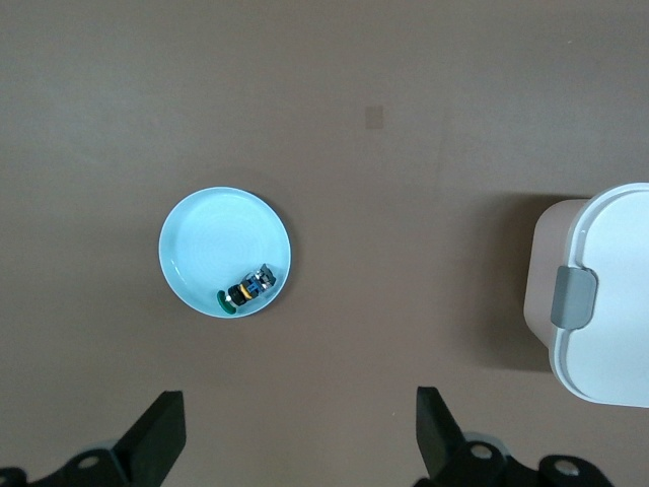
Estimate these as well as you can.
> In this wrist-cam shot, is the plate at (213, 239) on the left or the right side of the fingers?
left
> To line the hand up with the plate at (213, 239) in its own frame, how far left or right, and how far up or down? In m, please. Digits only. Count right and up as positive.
(-0.152, 0.039)
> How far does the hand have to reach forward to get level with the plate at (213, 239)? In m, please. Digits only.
0.396
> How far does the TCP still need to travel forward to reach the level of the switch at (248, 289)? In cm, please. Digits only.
36.2
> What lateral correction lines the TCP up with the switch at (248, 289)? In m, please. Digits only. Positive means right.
-0.096
